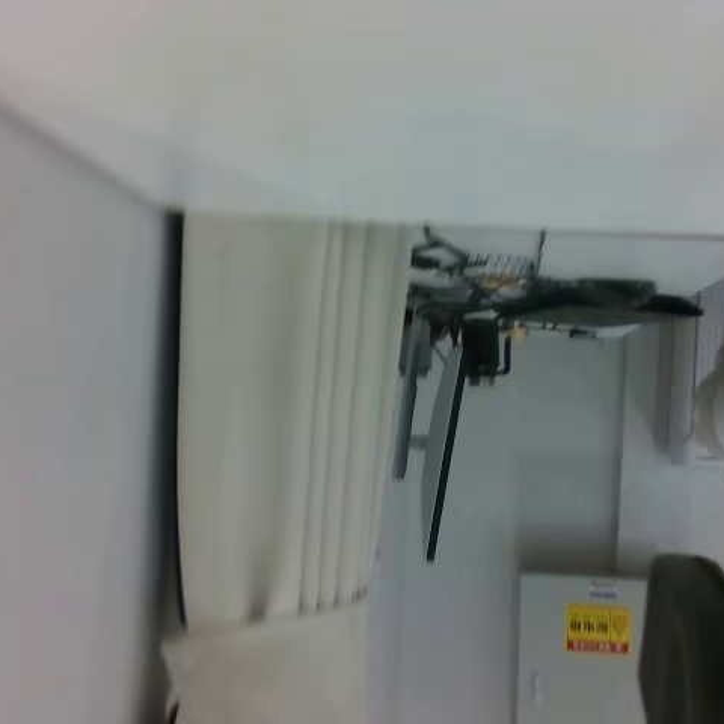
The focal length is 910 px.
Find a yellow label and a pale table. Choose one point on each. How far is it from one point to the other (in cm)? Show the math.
Yellow label: at (598, 626), depth ≈ 239.5 cm
Pale table: at (451, 106), depth ≈ 42.0 cm
Gap across the image ≈ 92.9 cm
Depth gap = 239.5 − 42.0 = 197.5 cm
Total distance = √(gap across the image² + depth gap²) = √(92.9² + 197.5²) = 218.3 cm
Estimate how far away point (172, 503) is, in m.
0.756
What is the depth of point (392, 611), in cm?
249.8
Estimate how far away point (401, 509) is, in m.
2.521
